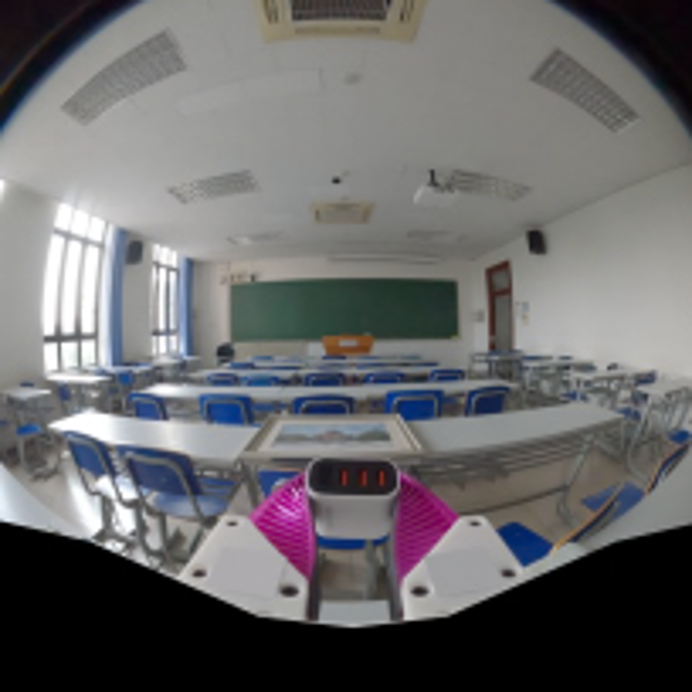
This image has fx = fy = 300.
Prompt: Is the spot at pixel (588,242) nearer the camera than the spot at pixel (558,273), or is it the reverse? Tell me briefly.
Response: Going with the spot at pixel (588,242).

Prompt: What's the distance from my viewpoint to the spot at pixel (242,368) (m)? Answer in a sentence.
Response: That's 3.60m.

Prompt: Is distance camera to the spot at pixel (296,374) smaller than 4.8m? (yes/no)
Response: Yes.

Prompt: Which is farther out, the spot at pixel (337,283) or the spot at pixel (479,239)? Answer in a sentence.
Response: That's the spot at pixel (337,283).

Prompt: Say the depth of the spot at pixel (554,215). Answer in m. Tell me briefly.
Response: About 3.49m from the camera.

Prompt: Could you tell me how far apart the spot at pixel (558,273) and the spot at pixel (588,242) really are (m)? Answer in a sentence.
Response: The distance is about 0.94m.

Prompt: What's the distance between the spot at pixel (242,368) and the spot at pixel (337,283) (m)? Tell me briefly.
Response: Estimated: 4.01m.

